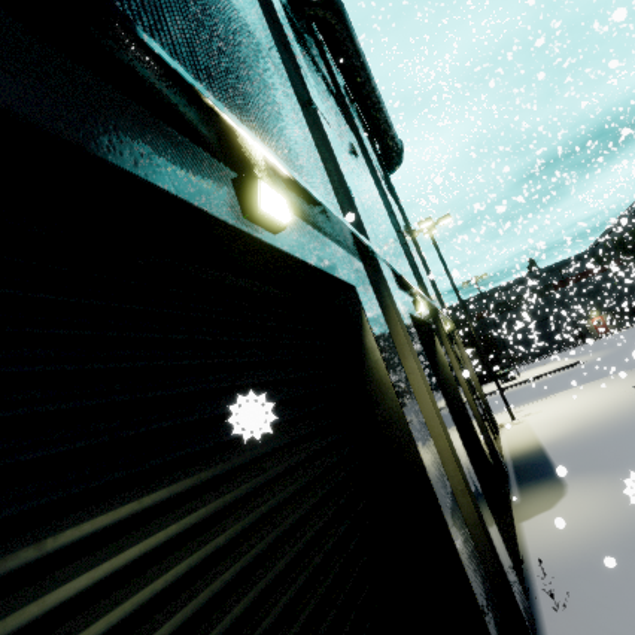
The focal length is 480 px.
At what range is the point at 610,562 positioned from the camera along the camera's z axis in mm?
6046

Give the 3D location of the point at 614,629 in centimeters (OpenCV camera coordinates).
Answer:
(324, 336, 549)

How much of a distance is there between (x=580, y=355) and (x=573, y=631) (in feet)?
153

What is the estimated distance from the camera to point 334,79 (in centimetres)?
1528

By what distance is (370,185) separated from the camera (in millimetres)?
12820

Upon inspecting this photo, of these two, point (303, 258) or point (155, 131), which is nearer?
point (155, 131)

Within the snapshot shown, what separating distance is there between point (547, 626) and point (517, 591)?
60cm

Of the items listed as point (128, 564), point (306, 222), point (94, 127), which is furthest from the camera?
point (306, 222)

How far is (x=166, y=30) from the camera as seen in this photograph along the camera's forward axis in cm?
290

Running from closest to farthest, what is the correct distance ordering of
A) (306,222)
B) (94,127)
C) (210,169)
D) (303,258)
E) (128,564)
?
(128,564), (94,127), (210,169), (303,258), (306,222)

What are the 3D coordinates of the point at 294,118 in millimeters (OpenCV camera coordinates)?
(-297, -2592, 5958)

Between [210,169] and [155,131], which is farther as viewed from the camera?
[210,169]

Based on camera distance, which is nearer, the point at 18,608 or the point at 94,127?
the point at 18,608

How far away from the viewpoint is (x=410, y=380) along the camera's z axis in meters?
6.03

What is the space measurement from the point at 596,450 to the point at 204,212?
13.1 m

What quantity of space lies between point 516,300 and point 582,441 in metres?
56.6

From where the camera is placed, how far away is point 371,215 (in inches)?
393

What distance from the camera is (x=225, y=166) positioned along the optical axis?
2.96 meters

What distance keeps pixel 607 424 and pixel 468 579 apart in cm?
1233

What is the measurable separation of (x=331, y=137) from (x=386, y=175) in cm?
1658

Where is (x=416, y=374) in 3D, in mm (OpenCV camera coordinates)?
(1235, 683, 6006)

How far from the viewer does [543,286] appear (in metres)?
65.3

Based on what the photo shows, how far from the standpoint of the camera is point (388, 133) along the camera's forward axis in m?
20.3
